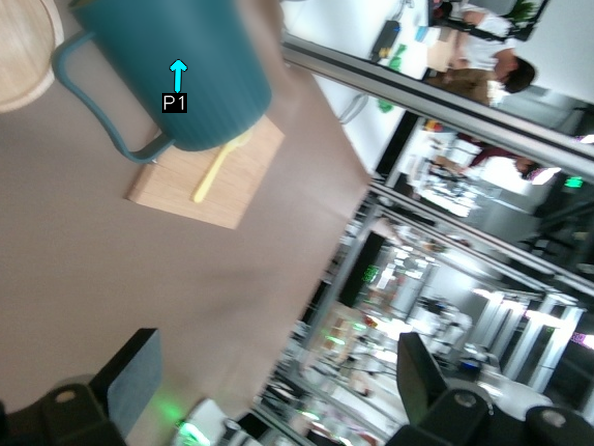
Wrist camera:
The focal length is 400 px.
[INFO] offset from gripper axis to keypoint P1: Left 0.055 m / up 0.130 m
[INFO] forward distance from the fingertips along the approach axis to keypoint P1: 0.053 m
